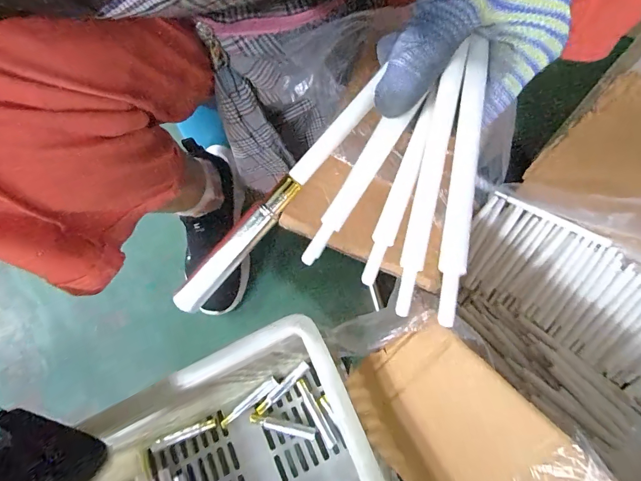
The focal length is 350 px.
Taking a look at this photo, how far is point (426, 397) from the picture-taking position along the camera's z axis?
0.841ft

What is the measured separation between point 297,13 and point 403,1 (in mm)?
87

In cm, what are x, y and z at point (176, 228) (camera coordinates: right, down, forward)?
(-25.0, -2.1, 60.9)

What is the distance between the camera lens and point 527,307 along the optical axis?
447 millimetres

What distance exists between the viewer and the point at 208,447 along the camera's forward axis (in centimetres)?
48.0

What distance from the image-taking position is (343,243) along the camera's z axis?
255mm

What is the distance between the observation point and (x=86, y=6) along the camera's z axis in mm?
148

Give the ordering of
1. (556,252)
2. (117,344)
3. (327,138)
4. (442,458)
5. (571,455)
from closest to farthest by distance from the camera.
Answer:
(327,138) → (571,455) → (442,458) → (556,252) → (117,344)

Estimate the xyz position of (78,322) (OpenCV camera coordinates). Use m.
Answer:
(-0.390, 0.132, 0.570)

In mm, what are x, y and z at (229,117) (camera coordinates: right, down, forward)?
(-100, -135, 381)

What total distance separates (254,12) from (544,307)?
18.36 inches

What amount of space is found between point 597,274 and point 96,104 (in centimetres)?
57.4

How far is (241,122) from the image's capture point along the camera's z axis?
391 mm

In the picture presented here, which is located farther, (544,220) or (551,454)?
(544,220)

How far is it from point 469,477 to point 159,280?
498 millimetres

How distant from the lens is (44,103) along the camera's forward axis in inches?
6.66

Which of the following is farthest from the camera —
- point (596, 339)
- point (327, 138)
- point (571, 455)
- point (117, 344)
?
point (117, 344)

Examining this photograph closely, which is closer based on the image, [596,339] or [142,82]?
[142,82]

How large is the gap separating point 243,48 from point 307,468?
491mm

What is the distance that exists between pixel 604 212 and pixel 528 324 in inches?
6.34

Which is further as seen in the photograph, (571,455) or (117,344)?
(117,344)

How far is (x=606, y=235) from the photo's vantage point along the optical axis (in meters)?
0.450

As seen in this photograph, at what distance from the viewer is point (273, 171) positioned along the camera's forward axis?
49.2 cm
